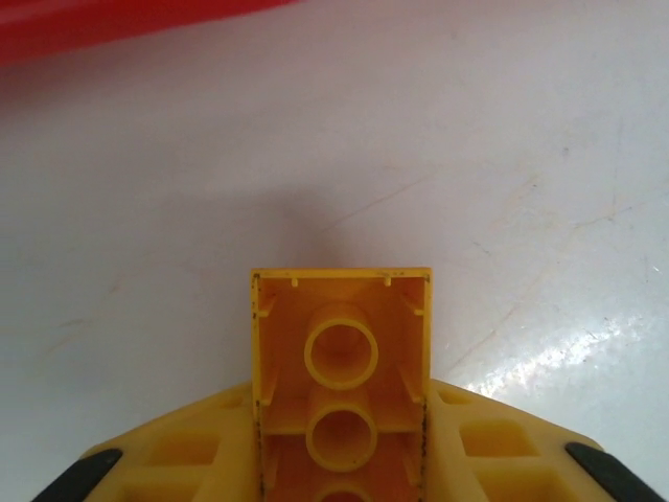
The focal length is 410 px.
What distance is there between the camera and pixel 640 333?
108 mm

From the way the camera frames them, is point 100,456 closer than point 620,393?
Yes

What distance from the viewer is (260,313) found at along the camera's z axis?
70 millimetres

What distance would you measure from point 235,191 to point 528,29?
0.081 meters

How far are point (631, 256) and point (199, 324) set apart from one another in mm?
112

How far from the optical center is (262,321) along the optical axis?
0.239 feet

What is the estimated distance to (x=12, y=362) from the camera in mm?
102

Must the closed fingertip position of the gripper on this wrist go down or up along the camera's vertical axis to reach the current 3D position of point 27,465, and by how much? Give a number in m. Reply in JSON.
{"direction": "down", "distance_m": 0.021}

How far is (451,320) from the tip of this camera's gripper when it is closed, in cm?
3.5

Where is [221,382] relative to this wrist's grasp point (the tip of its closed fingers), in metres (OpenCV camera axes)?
(-0.031, -0.001, 0.011)

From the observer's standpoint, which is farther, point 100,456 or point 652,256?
point 652,256

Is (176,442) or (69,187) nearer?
(176,442)

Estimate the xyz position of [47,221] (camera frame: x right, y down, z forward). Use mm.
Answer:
(-70, -7, 99)

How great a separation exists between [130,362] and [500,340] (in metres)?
0.095

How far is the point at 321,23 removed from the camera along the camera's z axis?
97 mm

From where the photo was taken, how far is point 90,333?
0.102 metres

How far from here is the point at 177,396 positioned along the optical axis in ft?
0.344

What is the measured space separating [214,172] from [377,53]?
48 millimetres

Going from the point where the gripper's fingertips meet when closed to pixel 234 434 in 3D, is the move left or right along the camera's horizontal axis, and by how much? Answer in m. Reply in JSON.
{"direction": "left", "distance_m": 0.018}

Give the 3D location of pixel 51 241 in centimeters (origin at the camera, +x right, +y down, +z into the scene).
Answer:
(-6.9, -0.2, 9.9)

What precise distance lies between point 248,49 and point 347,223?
0.047 metres

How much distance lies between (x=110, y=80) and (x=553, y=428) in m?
0.117

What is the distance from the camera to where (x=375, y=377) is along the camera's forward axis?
3.27 inches

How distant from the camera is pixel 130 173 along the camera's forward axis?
99mm

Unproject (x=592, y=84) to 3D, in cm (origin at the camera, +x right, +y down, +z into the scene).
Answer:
(6.4, -4.1, 10.0)
